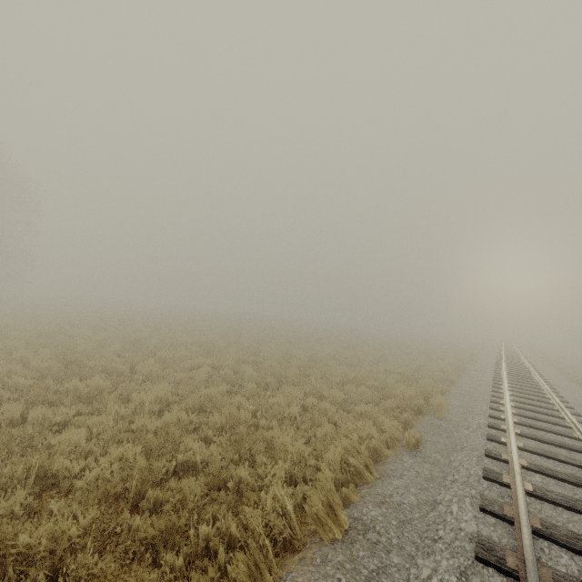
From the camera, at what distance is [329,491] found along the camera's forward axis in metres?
3.90

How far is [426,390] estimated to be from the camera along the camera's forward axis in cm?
1106

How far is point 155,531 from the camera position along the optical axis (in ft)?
11.0

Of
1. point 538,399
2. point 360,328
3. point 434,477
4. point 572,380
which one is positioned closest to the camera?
point 434,477

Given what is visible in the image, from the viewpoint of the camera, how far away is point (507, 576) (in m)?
3.08

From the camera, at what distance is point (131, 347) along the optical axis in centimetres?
1421

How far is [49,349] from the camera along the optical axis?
448 inches

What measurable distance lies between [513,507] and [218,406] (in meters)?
6.13

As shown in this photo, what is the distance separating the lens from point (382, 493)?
4.55 meters

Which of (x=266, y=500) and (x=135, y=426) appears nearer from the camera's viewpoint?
(x=266, y=500)

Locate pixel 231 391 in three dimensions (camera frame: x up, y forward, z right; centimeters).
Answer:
(-327, 947, -194)

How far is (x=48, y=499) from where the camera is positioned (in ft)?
14.3

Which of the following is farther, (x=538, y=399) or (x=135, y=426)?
(x=538, y=399)

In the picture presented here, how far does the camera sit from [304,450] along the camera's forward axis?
5.69 m

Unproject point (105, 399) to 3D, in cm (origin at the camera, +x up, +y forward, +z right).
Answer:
(-257, 688, -440)

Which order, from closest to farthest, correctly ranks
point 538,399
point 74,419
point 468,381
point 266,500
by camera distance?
point 266,500 → point 74,419 → point 538,399 → point 468,381

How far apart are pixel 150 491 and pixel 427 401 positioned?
10.2 metres

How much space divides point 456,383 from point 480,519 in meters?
11.6

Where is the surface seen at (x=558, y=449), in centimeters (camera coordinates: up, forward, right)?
(-366, 671, 617)
